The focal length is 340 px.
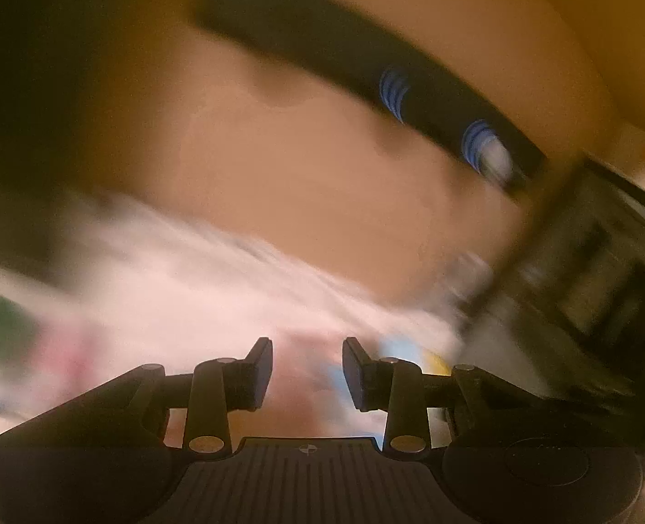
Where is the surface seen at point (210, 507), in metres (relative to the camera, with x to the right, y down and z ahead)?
(-0.018, 0.041, 0.044)

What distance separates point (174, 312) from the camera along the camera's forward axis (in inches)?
12.56

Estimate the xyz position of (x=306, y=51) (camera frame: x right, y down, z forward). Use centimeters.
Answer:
(-1.3, -20.3, 28.4)

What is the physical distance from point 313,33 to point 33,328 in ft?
1.190

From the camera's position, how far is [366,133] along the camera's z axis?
357 millimetres

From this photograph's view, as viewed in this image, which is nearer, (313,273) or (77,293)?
(77,293)

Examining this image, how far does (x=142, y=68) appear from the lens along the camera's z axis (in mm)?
254

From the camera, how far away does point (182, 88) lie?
280mm

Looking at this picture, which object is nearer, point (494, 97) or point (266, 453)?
point (266, 453)

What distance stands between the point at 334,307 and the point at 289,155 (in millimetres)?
195

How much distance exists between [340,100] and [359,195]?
11.9 centimetres

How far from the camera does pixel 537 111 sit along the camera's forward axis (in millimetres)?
374

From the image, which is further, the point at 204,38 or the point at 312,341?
the point at 312,341

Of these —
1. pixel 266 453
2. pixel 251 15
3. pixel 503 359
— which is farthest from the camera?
pixel 503 359

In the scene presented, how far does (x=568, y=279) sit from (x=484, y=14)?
1.221 ft

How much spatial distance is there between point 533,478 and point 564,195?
514 mm

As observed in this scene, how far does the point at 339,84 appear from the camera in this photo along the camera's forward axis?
1.032ft

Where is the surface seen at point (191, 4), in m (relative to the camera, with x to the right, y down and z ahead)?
(-0.117, -0.238, 0.229)

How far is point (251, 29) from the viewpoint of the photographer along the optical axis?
0.259 meters

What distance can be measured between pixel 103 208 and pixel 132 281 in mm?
83

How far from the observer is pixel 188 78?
276 millimetres

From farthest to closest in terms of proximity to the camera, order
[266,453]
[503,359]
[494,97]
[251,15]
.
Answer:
[503,359], [494,97], [251,15], [266,453]

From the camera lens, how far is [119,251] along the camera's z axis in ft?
0.901
